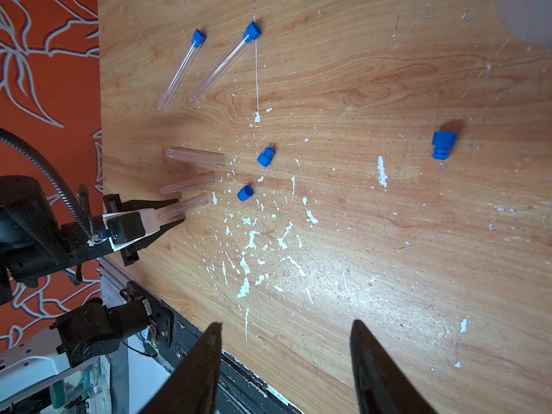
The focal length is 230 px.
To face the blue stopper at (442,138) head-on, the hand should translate 12.3 centimeters right and 4.7 centimeters up.
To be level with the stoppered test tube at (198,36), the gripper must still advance 35.7 centimeters.
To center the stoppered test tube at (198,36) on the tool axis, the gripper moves 13.8 centimeters left and 14.0 centimeters up.
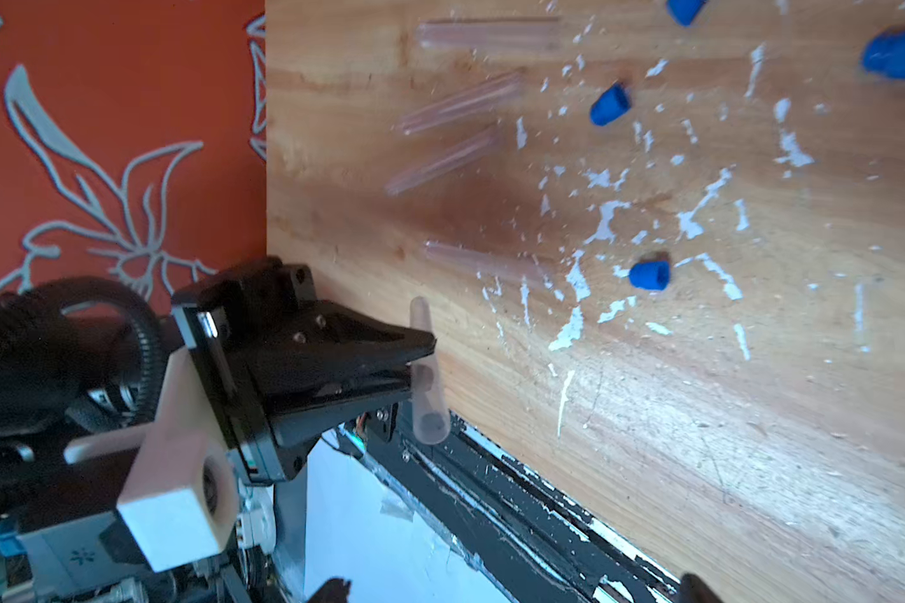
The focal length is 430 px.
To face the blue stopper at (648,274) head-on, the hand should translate 7.7 centimeters right and 1.6 centimeters up.
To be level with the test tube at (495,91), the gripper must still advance 31.0 centimeters.
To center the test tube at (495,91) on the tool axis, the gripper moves 1.7 centimeters left and 11.1 centimeters up.
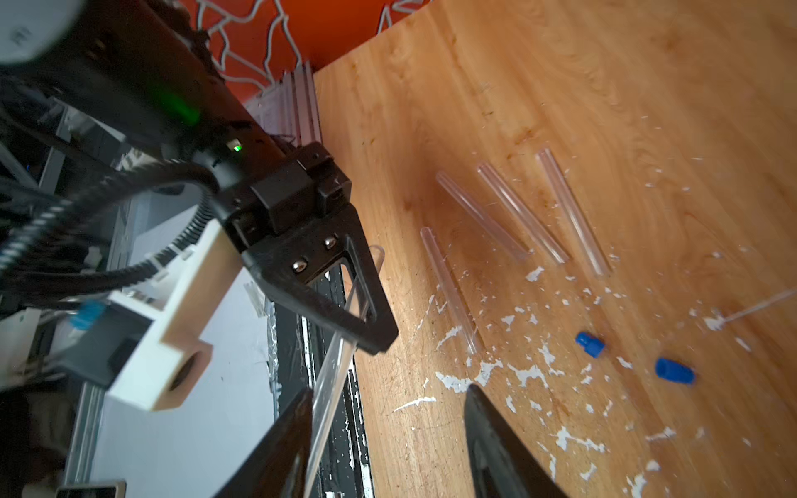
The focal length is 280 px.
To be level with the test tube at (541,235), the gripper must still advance 22.3 centimeters.
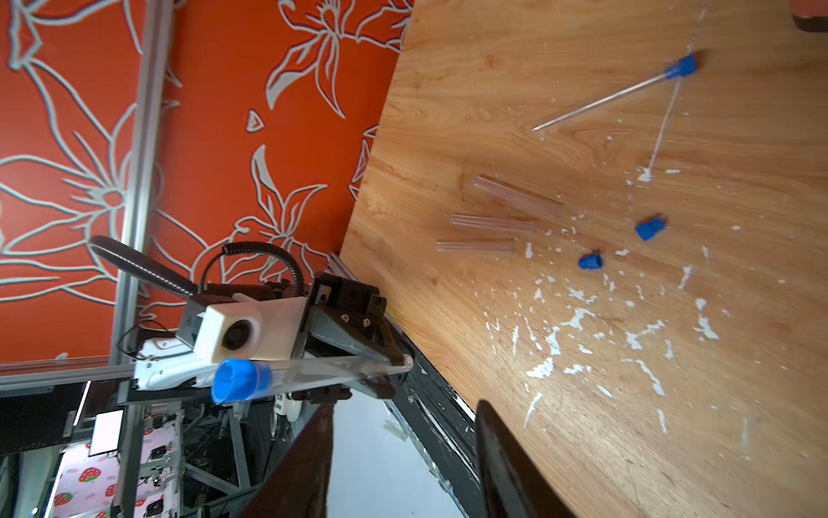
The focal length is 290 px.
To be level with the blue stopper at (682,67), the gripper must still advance 26.4 centimeters.
